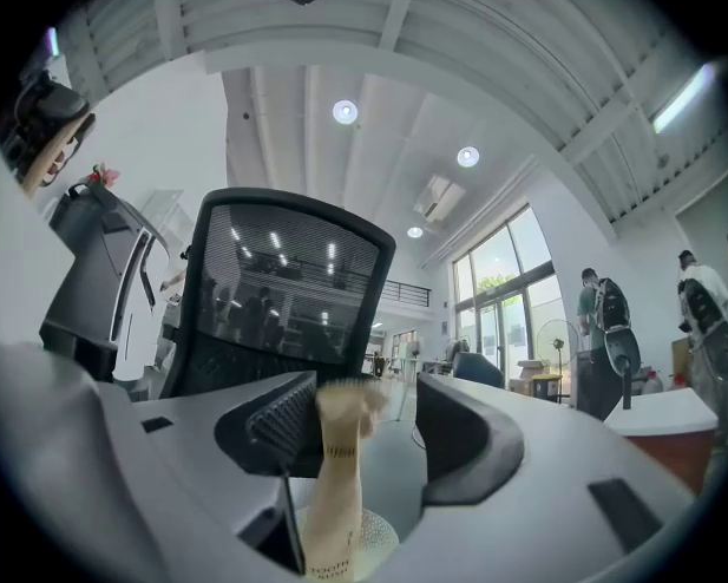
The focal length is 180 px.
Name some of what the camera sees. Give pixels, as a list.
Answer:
- beige toothbrush (338, 483)
- white cup (374, 544)

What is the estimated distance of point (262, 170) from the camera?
517.8 centimetres

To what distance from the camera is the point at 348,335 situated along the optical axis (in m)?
0.426

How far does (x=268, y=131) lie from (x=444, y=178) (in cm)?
548.8

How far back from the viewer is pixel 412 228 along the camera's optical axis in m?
5.940

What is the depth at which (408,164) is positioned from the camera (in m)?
4.501

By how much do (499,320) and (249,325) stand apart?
17.083ft

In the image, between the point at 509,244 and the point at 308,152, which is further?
the point at 308,152

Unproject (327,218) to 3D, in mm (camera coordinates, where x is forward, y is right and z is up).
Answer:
(361, -78, 155)

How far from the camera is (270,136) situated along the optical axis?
4152mm

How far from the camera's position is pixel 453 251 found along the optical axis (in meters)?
6.045

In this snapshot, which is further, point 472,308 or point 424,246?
point 424,246

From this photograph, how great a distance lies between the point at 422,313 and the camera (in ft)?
21.760

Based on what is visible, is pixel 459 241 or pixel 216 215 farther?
pixel 459 241

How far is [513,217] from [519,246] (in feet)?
2.928

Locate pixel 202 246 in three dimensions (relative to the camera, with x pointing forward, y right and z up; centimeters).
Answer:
(32.4, -37.5, 10.3)

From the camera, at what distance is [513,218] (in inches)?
149.23

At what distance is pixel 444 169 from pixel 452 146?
28.00 inches
